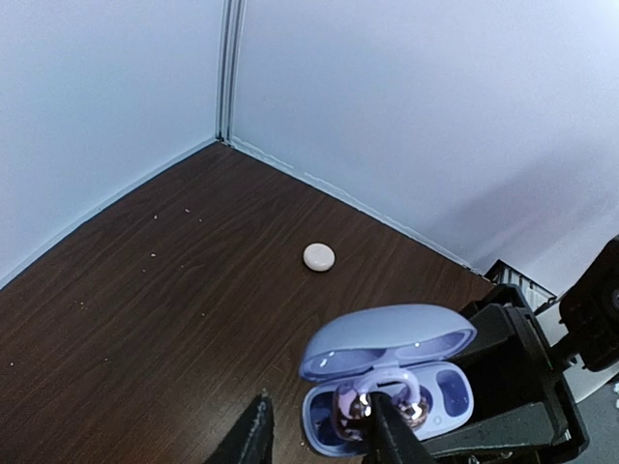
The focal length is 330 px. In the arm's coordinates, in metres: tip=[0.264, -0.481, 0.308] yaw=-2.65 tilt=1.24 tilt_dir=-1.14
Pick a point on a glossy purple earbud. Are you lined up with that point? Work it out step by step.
Glossy purple earbud: at (351, 415)
Where the gripper would land, going straight down: (321, 411)
Error right in the image: about 0.008 m
Error up in the image: about -0.003 m
Image right, in the arm's axes = (cos(yaw), sin(yaw)) = (cos(-2.65), sin(-2.65)) = (-0.882, -0.472)
Image up, in the arm's axes = (-sin(yaw), cos(yaw)) = (0.472, -0.882)
Move = error right * image right + error up * image up = 0.008 * (-0.882, -0.472) + (-0.003) * (0.472, -0.882) = (-0.008, -0.001) m
Target = tip + move = (0.264, -0.481) + (-0.008, -0.001) = (0.256, -0.482) m
Length of the move = sqrt((-0.008)^2 + (-0.001)^2) = 0.008 m
Lined up (within 0.02 m)? 0.008 < 0.02, so yes
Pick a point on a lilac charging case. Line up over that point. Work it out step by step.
Lilac charging case: at (411, 337)
Where the gripper would land, going straight down: (321, 411)
Error right in the image: about 0.025 m
Error up in the image: about 0.019 m
Image right, in the arm's axes = (cos(yaw), sin(yaw)) = (cos(-2.65), sin(-2.65)) = (-0.882, -0.472)
Image up, in the arm's axes = (-sin(yaw), cos(yaw)) = (0.472, -0.882)
Move = error right * image right + error up * image up = 0.025 * (-0.882, -0.472) + 0.019 * (0.472, -0.882) = (-0.013, -0.029) m
Target = tip + move = (0.264, -0.481) + (-0.013, -0.029) = (0.251, -0.510) m
Length of the move = sqrt((-0.013)^2 + (-0.029)^2) = 0.032 m
Lined up to begin with (within 0.02 m)? 0.032 >= 0.02, so no
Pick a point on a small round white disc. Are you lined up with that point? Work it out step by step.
Small round white disc: at (319, 256)
Where the gripper would land, going straight down: (321, 411)
Error right in the image: about 0.046 m
Error up in the image: about 0.323 m
Image right, in the arm's axes = (cos(yaw), sin(yaw)) = (cos(-2.65), sin(-2.65)) = (-0.882, -0.472)
Image up, in the arm's axes = (-sin(yaw), cos(yaw)) = (0.472, -0.882)
Move = error right * image right + error up * image up = 0.046 * (-0.882, -0.472) + 0.323 * (0.472, -0.882) = (0.112, -0.307) m
Target = tip + move = (0.264, -0.481) + (0.112, -0.307) = (0.376, -0.788) m
Length of the move = sqrt(0.112^2 + (-0.307)^2) = 0.327 m
Lined up (within 0.02 m)? 0.327 >= 0.02, so no
